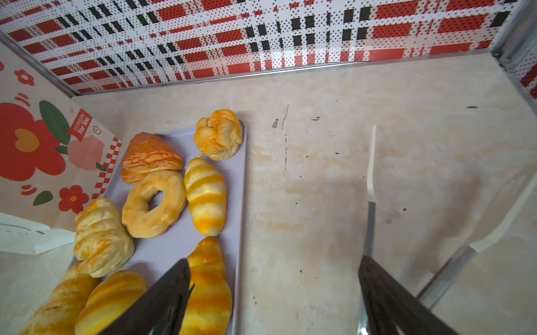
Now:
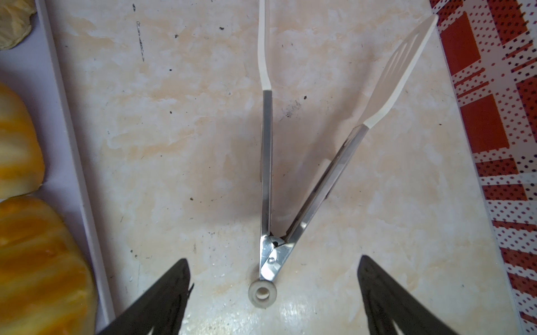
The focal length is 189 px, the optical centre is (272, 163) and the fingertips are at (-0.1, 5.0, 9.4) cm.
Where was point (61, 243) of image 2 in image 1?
[224, 273]
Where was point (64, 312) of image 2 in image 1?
[218, 322]
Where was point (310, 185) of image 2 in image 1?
[412, 292]
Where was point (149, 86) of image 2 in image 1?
[286, 185]
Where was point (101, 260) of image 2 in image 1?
[237, 295]
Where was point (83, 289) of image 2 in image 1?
[228, 311]
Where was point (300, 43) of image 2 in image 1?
[399, 166]
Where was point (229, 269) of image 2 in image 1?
out of view
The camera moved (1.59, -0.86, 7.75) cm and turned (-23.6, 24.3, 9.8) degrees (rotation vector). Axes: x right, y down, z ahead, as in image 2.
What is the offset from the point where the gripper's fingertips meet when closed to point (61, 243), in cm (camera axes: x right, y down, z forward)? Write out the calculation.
Match in image 1: (224, 273)
Lens distortion: small
Corrected for the turn = (224, 273) rotated by (23.6, -24.3, -9.8) degrees = (154, 209)
Disparity in x = 154 - 61 = 93 px
Pixels from centre = 154 - 272 = -118 px
Depth = (focal length · move right - pixels from centre · move ahead) / disparity = (189 · 1.59 - (-118) · 7.75) / 93 = (300.51 - (-914.5)) / 93 = 1215.01 / 93 = 13.1 cm
Right of the camera ≈ -14.7 cm
Down from the camera ≈ 5.2 cm
Offset = (right, down, depth) - fingertips = (-14.7, 5.2, 13.1) - (-0.1, 5.0, 9.4) = (-14.6, 0.2, 3.7) cm
Between the fingers? no
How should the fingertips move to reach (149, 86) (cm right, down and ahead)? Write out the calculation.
Match in image 1: (286, 185)
Lens distortion: small
Corrected for the turn = (286, 185) rotated by (23.6, -24.3, -9.8) degrees = (198, 108)
Disparity in x = 198 - 149 = 49 px
Pixels from centre = 198 - 272 = -74 px
Depth = (focal length · move right - pixels from centre · move ahead) / disparity = (189 · 1.59 - (-74) · 7.75) / 49 = (300.51 - (-573.5)) / 49 = 874.01 / 49 = 17.8 cm
Right of the camera ≈ -11.6 cm
Down from the camera ≈ -6.9 cm
Offset = (right, down, depth) - fingertips = (-11.6, -6.9, 17.8) - (-0.1, 5.0, 9.4) = (-11.5, -11.9, 8.4) cm
Between the fingers? no
